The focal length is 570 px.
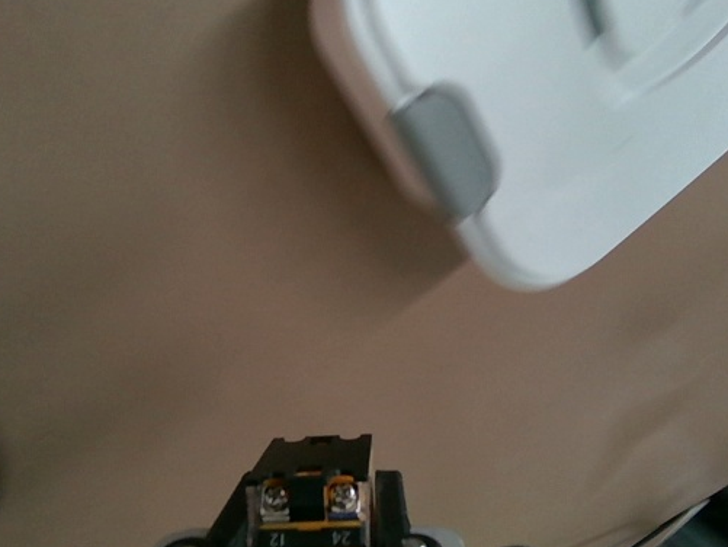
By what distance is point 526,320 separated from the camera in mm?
532

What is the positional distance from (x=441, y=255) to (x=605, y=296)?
0.661 ft

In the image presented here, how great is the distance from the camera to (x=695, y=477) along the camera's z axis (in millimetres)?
728

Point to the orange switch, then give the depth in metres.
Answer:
[310,531], 0.121 metres

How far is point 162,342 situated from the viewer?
1.316 feet

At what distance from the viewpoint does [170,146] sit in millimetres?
367

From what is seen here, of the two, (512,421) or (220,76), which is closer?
(220,76)

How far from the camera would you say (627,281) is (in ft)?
1.87

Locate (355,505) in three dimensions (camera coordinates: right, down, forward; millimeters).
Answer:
(-2, 52, 123)

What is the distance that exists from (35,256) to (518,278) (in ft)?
0.98

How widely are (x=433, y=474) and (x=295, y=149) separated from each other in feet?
1.11

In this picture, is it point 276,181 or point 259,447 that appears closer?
point 276,181

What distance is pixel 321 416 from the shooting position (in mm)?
472

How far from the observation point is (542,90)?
28.0 cm

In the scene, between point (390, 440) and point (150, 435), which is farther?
point (390, 440)

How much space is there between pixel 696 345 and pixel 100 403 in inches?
24.56

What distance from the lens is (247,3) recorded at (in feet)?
1.19

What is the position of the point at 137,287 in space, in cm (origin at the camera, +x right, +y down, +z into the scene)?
(-15.6, 1.0, 38.4)
